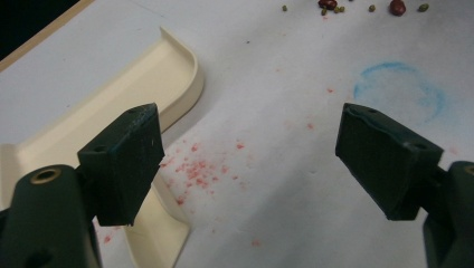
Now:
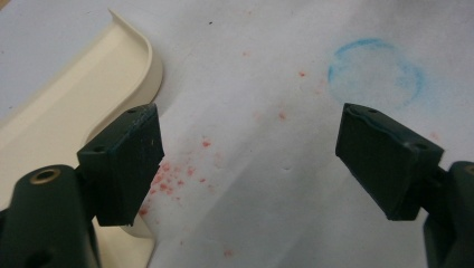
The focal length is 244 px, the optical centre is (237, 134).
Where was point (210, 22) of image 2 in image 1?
[248, 42]
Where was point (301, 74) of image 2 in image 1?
[329, 90]
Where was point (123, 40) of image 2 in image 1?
[169, 53]
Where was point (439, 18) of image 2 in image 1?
[461, 47]
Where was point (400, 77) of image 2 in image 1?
[422, 97]
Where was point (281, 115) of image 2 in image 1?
[309, 125]
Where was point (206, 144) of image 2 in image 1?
[240, 146]
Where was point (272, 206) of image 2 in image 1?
[298, 204]
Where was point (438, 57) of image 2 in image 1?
[459, 81]
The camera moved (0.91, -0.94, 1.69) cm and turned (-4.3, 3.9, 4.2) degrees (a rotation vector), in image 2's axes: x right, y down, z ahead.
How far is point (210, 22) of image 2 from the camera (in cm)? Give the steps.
In image 1: (248, 42)
Lens distortion: small
With the camera's turn undone = (248, 42) rotated by (4.3, -3.9, -4.2) degrees = (224, 20)
Shift in x = 224 - 210 = 14 px
Pixels from centre = 224 - 237 = -13 px
Depth = (focal length × move right - pixels from centre × move ahead) / shift = (244 × 0.91 - (-13) × 1.69) / 14 = (222.04 - (-21.97)) / 14 = 244.01 / 14 = 17.4 cm
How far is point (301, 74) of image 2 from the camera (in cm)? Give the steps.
In image 1: (329, 90)
Lens distortion: small
With the camera's turn undone = (329, 90) rotated by (4.3, -3.9, -4.2) degrees = (308, 66)
Shift in y = 66 - 74 = -8 px, too small to triangulate
Depth ≈ 14.2 cm
